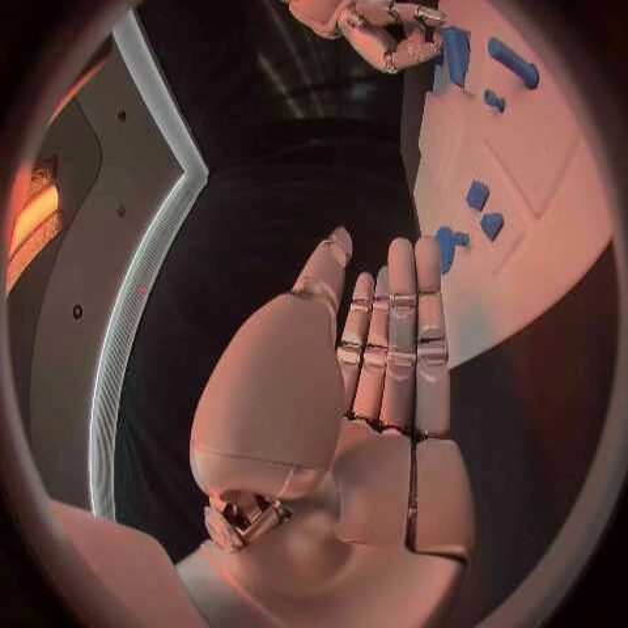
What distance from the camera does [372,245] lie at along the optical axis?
2.617 feet

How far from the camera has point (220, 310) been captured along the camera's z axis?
87.6cm

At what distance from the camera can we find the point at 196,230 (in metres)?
1.213

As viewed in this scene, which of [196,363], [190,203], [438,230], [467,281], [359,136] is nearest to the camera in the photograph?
[467,281]

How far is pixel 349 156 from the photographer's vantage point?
3.525ft

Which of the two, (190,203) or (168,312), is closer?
(168,312)

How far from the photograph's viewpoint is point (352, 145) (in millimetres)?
1104

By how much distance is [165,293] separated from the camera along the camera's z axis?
1.066 meters

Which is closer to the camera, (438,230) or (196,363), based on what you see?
(438,230)

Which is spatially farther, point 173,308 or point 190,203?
point 190,203

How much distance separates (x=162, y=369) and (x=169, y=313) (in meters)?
0.319

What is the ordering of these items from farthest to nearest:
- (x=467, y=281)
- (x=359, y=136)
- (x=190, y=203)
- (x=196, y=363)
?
(x=190, y=203) → (x=359, y=136) → (x=196, y=363) → (x=467, y=281)

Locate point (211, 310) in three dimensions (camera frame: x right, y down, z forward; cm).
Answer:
(-58.2, -1.6, 89.4)

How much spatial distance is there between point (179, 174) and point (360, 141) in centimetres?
172.3

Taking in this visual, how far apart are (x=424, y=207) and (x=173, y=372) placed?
50.61 inches

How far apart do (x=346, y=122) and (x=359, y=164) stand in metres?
0.299

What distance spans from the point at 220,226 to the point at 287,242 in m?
0.618

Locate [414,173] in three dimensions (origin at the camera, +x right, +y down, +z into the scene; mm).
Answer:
(268, -306, 375)

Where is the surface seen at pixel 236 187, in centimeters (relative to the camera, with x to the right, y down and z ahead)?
(-67.2, -86.6, 127.6)

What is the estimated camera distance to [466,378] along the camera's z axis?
155 mm

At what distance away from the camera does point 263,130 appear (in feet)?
3.848

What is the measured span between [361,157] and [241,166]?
1.147 meters

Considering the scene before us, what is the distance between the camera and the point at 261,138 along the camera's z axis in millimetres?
1239
